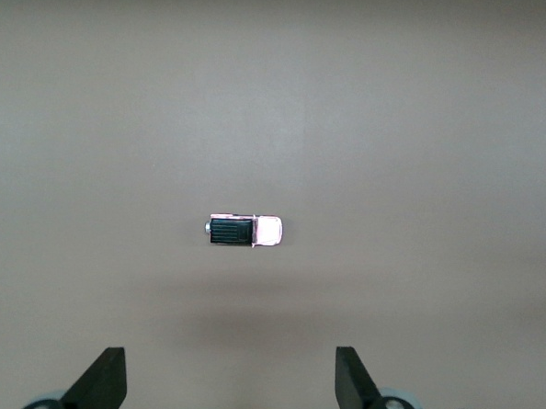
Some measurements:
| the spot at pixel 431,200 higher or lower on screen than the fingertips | higher |
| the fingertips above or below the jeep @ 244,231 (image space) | below |
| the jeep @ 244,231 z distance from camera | 605 millimetres |
